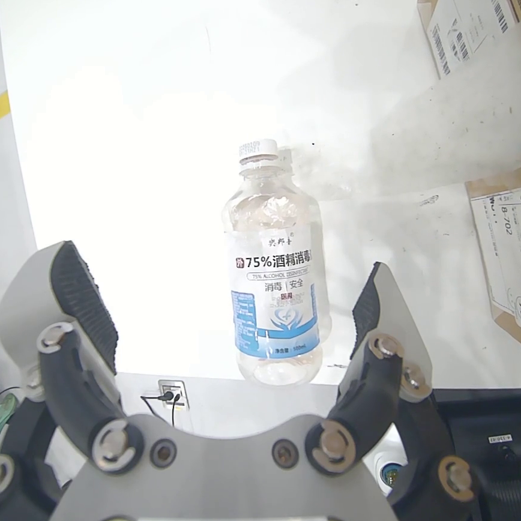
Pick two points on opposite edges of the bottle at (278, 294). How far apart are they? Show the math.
Actual size: about 17.3 cm
Edges: (263, 139), (288, 384)
Size in pixels = sqrt((288 - 263)^2 + (384 - 139)^2) = 246 px
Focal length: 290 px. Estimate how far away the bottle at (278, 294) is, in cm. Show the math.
Distance = focal length * actual size / size in pixels = 290 * 17.3 / 246 = 20.4 cm
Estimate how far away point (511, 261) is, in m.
0.160
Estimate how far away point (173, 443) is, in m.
0.060
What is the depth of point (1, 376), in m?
1.464
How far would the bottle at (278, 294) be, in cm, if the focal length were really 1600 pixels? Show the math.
Distance = focal length * actual size / size in pixels = 1600 * 17.3 / 246 = 112.5 cm
